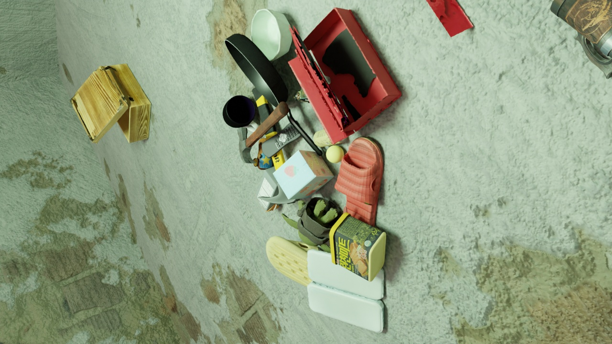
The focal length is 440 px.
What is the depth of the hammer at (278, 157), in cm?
115.4
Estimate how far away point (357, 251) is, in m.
0.928
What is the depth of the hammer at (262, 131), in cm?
108.0
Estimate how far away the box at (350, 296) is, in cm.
107.4
